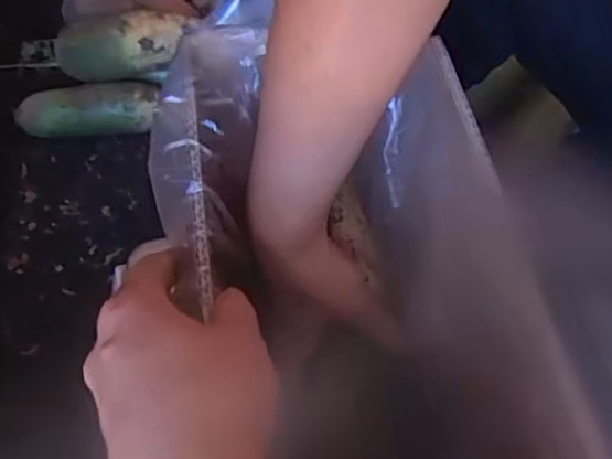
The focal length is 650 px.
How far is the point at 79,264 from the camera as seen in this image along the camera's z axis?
67.0 centimetres

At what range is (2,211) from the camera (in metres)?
0.698

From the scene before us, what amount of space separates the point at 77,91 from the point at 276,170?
1.595 feet

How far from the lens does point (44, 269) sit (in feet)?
2.174

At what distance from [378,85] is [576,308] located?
445 mm

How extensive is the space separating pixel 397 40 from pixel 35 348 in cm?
50.7

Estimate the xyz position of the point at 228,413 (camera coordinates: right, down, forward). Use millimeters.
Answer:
(-23, 54, 192)

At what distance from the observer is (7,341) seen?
61.7 cm

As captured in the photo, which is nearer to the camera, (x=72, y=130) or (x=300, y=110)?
(x=300, y=110)

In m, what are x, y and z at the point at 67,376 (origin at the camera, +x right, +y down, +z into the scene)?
(-0.230, 0.142, 0.626)

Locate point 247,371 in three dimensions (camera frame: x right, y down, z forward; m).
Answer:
(-0.019, 0.046, 0.212)

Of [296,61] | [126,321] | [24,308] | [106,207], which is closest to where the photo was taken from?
[126,321]

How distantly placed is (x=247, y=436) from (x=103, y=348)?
0.217 feet

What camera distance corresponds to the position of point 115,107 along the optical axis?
2.347ft

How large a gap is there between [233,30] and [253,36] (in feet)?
0.062

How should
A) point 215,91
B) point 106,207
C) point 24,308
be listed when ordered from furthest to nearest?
point 106,207 → point 24,308 → point 215,91

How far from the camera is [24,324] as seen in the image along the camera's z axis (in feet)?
2.060

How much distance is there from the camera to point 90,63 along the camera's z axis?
70.1cm

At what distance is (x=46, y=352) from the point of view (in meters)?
0.628

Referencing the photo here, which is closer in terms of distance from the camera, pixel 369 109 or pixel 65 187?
pixel 369 109

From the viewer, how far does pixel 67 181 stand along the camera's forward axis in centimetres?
72.8

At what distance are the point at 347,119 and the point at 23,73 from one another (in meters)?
0.627

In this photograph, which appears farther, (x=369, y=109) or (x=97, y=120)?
(x=97, y=120)
